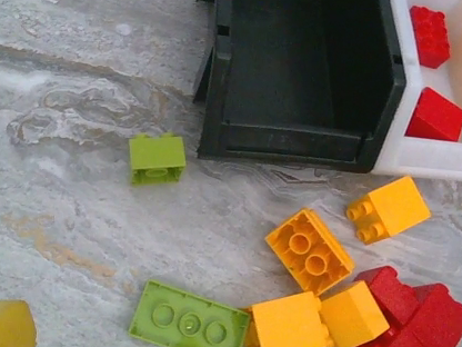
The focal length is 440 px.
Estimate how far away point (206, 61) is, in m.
0.264
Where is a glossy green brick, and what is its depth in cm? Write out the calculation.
Pixel: (176, 319)
Edge pixels: (138, 306), (242, 342)
Size in pixels = sqrt((242 - 138)^2 + (342 - 306)^2) = 110 px
Physical size ≈ 6.3 cm
Distance from the camera = focal length * physical size / size in pixels = 440 * 6.3 / 110 = 25.2 cm
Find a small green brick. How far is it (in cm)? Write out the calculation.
Pixel: (158, 161)
Edge pixels: (130, 160), (184, 157)
Size in pixels = sqrt((184 - 130)^2 + (160 - 157)^2) = 54 px
Physical size ≈ 3.1 cm
Distance from the camera = focal length * physical size / size in pixels = 440 * 3.1 / 54 = 25.3 cm
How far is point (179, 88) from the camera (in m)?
0.313
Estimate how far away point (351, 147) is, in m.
0.288
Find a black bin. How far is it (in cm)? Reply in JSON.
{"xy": [301, 80], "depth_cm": 34.2}
